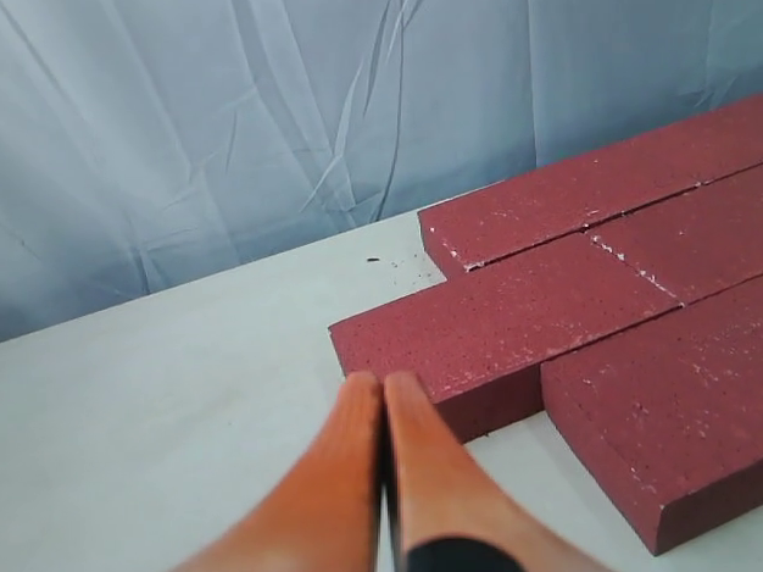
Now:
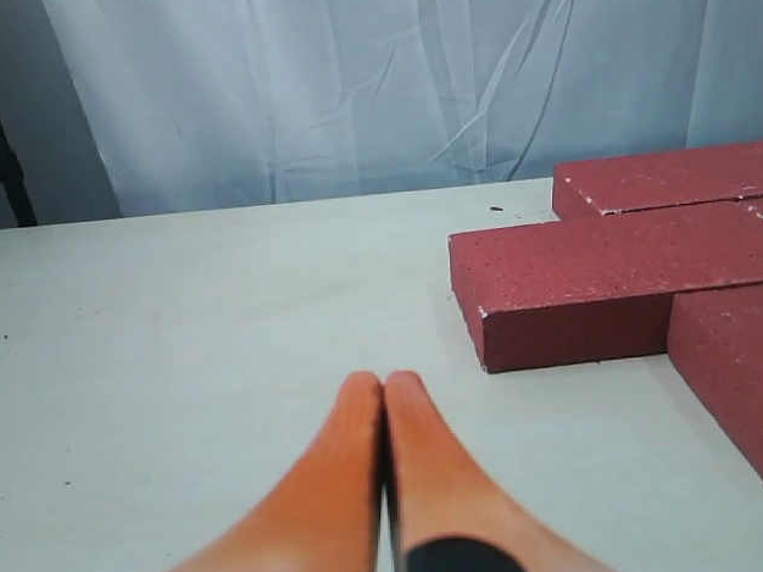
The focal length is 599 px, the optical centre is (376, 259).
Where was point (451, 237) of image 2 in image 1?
[331, 329]
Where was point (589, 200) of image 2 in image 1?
[454, 253]
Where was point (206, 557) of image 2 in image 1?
on the gripper
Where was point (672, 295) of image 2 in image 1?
[538, 365]
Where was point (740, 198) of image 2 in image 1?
[586, 227]
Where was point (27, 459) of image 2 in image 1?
out of view
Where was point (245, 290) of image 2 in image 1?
[131, 422]
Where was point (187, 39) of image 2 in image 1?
[4, 147]
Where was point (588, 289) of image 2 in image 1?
[464, 375]
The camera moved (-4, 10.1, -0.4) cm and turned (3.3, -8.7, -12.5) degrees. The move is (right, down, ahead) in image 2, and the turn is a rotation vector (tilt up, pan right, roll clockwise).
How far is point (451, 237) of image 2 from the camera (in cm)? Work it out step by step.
In image 1: (331, 329)
Lens distortion: small
Without the rotation = (331, 329) rotated by (-3.3, 8.7, 12.5) degrees = (403, 362)
Disparity in y = 362 - 237 = 125 px
Pixels from centre = 362 - 259 = 103 px
Depth = (focal length * move down - pixels from centre * move ahead) / disparity = (599 * 10.1 - 103 * (-0.4)) / 125 = (6049.9 - (-41.2)) / 125 = 6091.1 / 125 = 48.7 cm
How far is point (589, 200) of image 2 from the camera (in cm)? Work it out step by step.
In image 1: (454, 253)
Lens distortion: small
Without the rotation = (454, 253) rotated by (-3.3, 8.7, 12.5) degrees = (544, 315)
Disparity in y = 315 - 200 = 115 px
Pixels from centre = 315 - 259 = 56 px
Depth = (focal length * move down - pixels from centre * move ahead) / disparity = (599 * 10.1 - 56 * (-0.4)) / 115 = (6049.9 - (-22.4)) / 115 = 6072.3 / 115 = 52.8 cm
